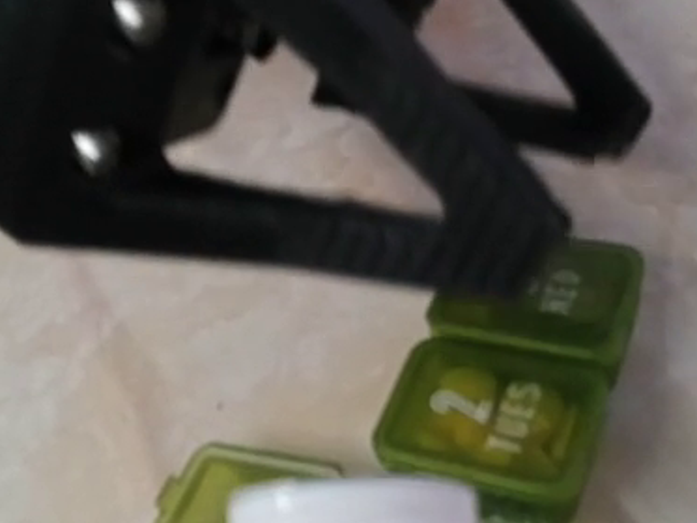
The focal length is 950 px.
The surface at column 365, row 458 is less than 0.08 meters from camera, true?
No
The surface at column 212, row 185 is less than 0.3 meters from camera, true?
Yes
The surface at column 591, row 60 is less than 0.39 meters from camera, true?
Yes
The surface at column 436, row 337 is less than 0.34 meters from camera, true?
Yes
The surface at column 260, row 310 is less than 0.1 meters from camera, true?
No
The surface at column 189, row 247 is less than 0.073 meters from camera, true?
No
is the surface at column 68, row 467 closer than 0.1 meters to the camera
No
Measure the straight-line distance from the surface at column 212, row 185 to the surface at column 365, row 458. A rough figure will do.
I get 0.09 meters.
